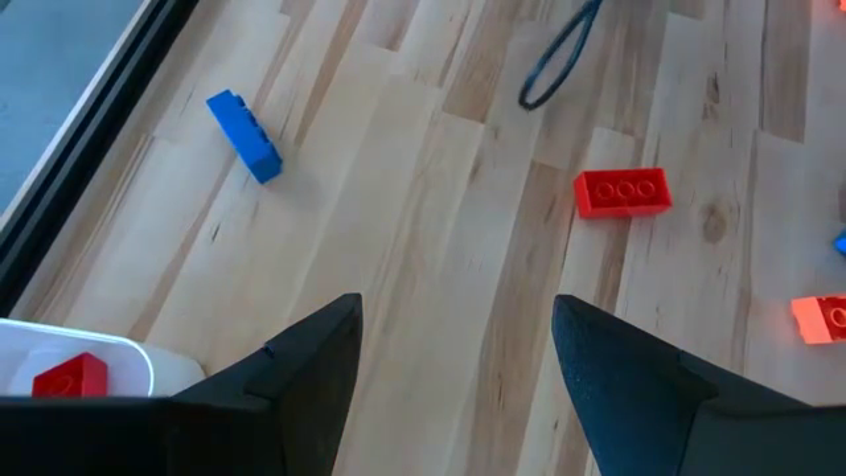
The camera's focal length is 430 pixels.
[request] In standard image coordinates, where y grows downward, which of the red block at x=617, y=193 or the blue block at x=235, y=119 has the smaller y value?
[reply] the blue block
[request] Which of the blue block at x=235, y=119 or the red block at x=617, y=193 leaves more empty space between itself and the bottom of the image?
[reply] the blue block
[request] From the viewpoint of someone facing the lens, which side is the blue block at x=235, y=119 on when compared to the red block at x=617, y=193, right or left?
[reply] right
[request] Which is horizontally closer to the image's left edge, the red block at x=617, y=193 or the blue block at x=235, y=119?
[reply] the blue block
